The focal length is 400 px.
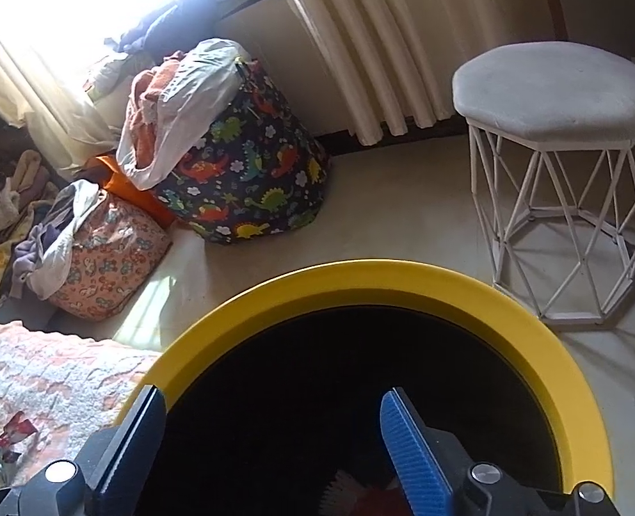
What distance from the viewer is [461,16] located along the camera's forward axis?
85.5 cm

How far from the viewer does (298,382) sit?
25.7 cm

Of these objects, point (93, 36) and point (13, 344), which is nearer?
point (13, 344)

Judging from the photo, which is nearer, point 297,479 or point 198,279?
point 297,479

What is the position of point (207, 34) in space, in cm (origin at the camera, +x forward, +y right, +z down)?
(111.5, -34.0, -75.2)

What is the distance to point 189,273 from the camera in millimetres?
1318

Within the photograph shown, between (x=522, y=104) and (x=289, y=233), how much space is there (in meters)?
0.865

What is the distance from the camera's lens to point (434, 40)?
36.78 inches

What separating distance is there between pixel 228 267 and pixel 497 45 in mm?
1045

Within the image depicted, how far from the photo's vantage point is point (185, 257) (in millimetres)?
1408

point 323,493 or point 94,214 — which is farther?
point 94,214

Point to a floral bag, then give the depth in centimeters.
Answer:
(109, 266), 129.6 centimeters

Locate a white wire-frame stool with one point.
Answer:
[558,99]

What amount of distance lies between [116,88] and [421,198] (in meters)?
1.300

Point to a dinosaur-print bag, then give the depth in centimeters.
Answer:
[249,170], 105.6 centimeters

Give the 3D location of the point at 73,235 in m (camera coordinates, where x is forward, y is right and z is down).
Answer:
(1.201, -0.855, -0.097)

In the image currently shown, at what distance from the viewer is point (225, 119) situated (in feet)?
3.158

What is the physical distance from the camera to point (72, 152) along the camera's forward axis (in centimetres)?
144.6

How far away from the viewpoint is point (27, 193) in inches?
56.28

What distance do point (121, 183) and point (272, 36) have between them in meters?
0.826
